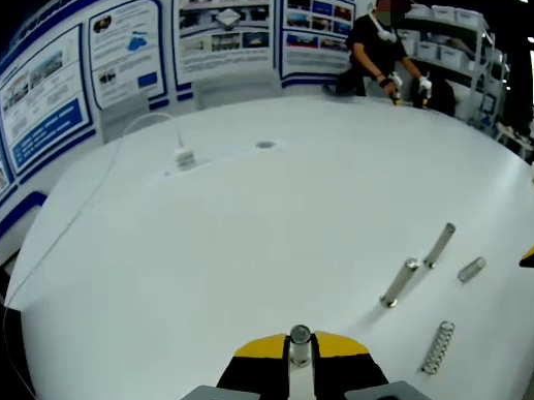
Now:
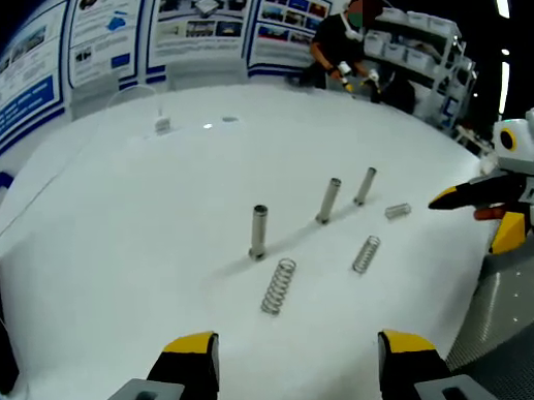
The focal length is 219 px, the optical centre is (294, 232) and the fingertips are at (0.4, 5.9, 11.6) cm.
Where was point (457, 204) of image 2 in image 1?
out of view
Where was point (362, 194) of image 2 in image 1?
[433, 256]
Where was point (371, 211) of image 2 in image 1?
[441, 272]
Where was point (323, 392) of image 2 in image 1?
out of view
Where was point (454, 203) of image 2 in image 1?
out of view
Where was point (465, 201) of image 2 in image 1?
out of view
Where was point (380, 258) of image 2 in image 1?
[454, 346]
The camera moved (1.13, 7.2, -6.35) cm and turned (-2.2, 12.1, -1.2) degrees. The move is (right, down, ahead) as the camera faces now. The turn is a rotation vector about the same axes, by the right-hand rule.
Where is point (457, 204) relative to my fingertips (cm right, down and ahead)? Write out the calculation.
Same point in image 1: out of view, so can't triangulate
Depth ≈ 23.1 cm
Right of the camera ≈ 21.6 cm
Down from the camera ≈ -3.8 cm
Offset = (right, down, depth) − fingertips = (21.6, -3.8, 23.1) − (0.4, 5.9, 11.6) = (21.2, -9.7, 11.5) cm
If I closed now, would that point be between the fingertips? no
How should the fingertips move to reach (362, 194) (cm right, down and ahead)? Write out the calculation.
Same point in image 1: (433, 256)
Lens distortion: too large to triangulate
Depth ≈ 29.3 cm
Right of the camera ≈ 9.5 cm
Down from the camera ≈ -5.3 cm
Offset = (right, down, depth) − fingertips = (9.5, -5.3, 29.3) − (0.4, 5.9, 11.6) = (9.1, -11.2, 17.7) cm
If I closed now, would that point be between the fingertips? no
